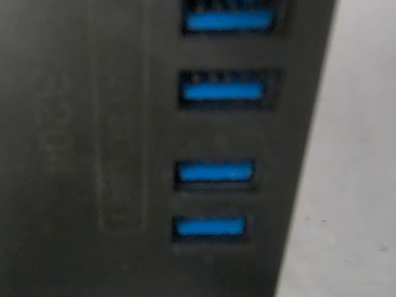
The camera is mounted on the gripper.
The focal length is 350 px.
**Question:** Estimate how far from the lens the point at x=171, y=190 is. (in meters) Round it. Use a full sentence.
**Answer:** Along the camera's viewing axis, the point at x=171, y=190 is 0.05 meters out.

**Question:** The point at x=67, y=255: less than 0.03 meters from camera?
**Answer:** No.

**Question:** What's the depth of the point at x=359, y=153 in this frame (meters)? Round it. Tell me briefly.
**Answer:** The point at x=359, y=153 is at a depth of 0.23 meters.

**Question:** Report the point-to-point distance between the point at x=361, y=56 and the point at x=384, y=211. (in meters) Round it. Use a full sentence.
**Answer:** The 3D distance between the point at x=361, y=56 and the point at x=384, y=211 comes to 0.09 meters.

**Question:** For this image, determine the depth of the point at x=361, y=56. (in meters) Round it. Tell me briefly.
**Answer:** The point at x=361, y=56 is at a depth of 0.24 meters.

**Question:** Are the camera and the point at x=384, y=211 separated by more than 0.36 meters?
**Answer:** No.

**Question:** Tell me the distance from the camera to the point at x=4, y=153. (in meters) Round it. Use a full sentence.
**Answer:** From where the picture was taken, the point at x=4, y=153 is about 0.05 meters away.

